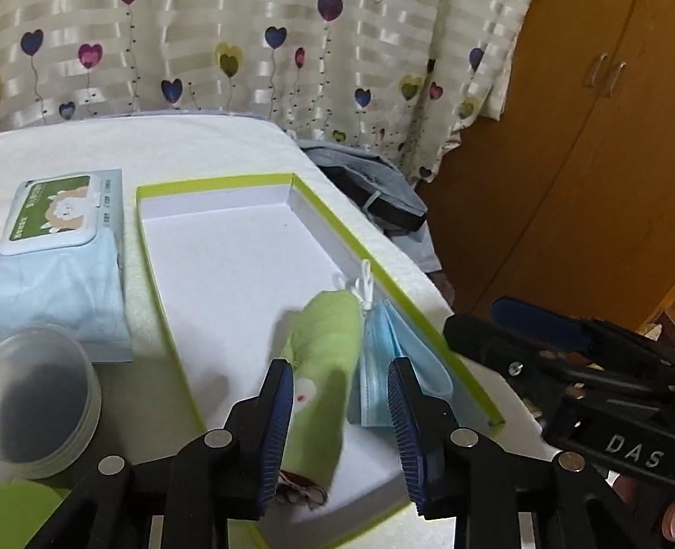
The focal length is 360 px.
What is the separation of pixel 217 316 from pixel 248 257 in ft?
0.215

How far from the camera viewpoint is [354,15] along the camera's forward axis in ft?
2.140

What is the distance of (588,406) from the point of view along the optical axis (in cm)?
8.2

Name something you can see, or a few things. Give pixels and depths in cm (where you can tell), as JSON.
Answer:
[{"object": "round translucent container", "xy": [30, 400]}, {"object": "lime-green disc", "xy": [16, 517]}, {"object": "rolled green cloth", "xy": [325, 353], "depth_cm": 16.7}, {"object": "white-covered table", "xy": [199, 140], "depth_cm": 41.5}]

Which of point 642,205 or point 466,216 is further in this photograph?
point 466,216

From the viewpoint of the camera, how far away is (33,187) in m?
0.182

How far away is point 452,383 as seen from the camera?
7.91 inches

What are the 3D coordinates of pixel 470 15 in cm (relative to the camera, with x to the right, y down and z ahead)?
(32.6, -63.6, 68.1)

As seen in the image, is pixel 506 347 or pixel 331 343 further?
pixel 331 343

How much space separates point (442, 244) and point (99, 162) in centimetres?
98.3

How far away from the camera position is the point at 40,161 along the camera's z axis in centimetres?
29.8

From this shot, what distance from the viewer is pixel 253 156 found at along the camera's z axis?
41.8 cm

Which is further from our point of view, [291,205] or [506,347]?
[291,205]

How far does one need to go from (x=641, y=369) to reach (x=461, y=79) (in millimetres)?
864

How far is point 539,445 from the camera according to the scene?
0.220 metres

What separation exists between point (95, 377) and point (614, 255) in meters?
0.913

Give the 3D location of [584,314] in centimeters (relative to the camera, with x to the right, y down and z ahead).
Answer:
(60.9, 9.9, 74.3)

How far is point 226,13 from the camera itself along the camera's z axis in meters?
0.532
